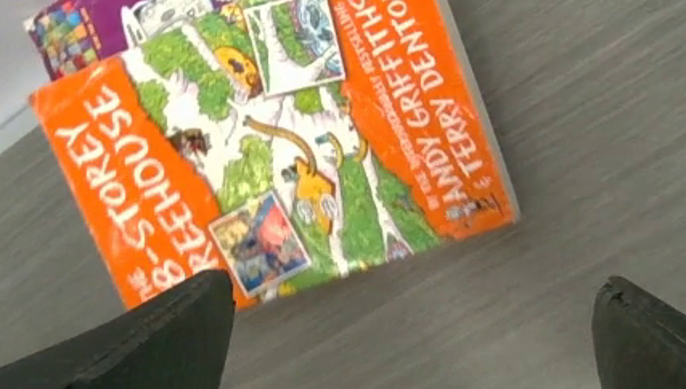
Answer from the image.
depth reading for pixel [254, 169]: 31.7 centimeters
pixel [339, 381] depth from viewpoint: 33.7 centimeters
farther target (pixel [42, 240], pixel [269, 386]): Pixel [42, 240]
